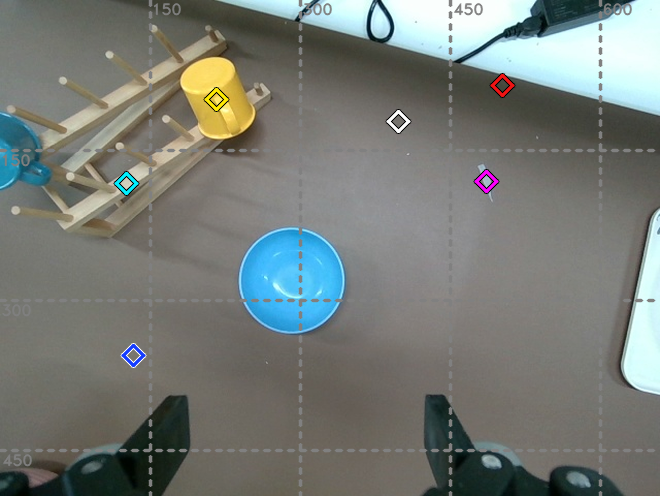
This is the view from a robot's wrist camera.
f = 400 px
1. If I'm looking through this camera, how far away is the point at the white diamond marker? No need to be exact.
56 centimetres
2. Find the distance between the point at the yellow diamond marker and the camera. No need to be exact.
45 centimetres
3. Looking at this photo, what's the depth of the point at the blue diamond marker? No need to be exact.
56 centimetres
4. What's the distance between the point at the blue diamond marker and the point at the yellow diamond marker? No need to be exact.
37 centimetres
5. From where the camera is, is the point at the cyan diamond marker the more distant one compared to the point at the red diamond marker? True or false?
False
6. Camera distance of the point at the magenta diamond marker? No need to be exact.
56 centimetres
